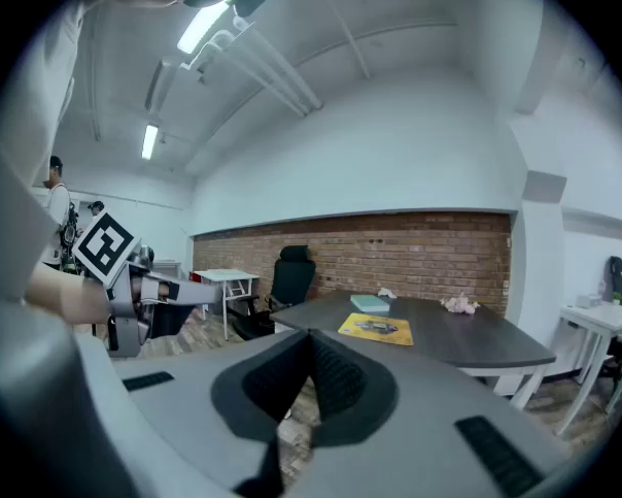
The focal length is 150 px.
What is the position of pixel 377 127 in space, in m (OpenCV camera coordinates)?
(0.593, -1.099, 1.131)

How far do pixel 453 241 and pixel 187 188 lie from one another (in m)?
5.305

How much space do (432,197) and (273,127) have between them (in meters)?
2.228

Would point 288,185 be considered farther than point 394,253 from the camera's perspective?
Yes

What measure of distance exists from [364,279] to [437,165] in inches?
42.31

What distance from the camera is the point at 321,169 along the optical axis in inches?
55.40

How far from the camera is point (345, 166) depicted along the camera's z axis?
4.186 feet

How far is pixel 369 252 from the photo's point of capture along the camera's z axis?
1.256m

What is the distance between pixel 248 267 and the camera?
6.868 ft

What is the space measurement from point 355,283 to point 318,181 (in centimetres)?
99.2

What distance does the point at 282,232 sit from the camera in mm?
1794

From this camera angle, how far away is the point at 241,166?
87.78 inches

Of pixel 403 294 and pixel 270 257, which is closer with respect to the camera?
pixel 403 294

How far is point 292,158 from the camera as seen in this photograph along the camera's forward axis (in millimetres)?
1623

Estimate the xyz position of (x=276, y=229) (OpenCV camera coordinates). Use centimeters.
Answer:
(-41.8, -23.8, 184.8)

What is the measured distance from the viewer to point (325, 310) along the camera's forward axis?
826 millimetres

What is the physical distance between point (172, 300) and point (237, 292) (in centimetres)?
192.1

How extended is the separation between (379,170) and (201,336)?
8.708 feet

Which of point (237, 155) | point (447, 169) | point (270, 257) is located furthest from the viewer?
point (237, 155)

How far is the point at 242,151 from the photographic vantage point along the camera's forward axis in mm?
2292

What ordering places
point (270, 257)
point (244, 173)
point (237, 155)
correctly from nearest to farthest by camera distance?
point (270, 257)
point (244, 173)
point (237, 155)

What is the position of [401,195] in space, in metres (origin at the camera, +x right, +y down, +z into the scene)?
(0.664, -0.399, 1.022)

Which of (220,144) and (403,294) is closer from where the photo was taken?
(403,294)
